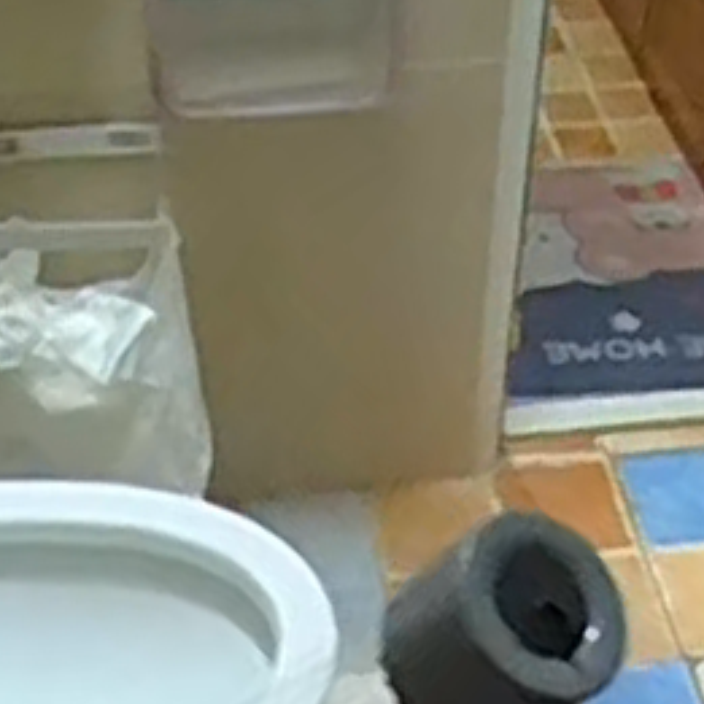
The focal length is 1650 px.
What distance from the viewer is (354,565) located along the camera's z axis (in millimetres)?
1778

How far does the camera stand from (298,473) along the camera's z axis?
5.699 ft

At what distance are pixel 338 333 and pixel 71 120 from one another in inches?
13.92

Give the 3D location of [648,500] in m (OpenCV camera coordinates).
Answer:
(0.324, 0.161, 1.808)

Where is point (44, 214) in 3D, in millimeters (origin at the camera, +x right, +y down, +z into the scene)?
(-275, -123, 1475)

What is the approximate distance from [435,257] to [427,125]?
157mm

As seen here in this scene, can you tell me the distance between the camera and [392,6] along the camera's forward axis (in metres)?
1.349

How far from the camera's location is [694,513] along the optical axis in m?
1.803

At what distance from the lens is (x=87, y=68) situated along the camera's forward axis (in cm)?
149.2

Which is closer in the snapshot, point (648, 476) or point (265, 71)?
point (265, 71)

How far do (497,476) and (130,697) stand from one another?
22.57 inches

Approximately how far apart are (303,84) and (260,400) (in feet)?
1.271

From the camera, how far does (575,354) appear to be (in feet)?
6.485

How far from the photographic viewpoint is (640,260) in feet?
6.853

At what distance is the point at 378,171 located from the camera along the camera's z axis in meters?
1.587

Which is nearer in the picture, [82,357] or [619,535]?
[82,357]

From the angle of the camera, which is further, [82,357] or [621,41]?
[621,41]

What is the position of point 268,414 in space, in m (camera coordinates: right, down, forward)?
(-0.085, 0.062, 1.695)

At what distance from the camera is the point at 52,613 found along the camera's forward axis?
1.358 metres

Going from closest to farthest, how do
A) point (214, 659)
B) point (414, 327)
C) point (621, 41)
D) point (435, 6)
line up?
1. point (214, 659)
2. point (435, 6)
3. point (414, 327)
4. point (621, 41)

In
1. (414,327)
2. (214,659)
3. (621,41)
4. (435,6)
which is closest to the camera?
(214,659)

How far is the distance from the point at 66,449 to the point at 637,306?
815mm

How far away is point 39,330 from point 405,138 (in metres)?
0.386
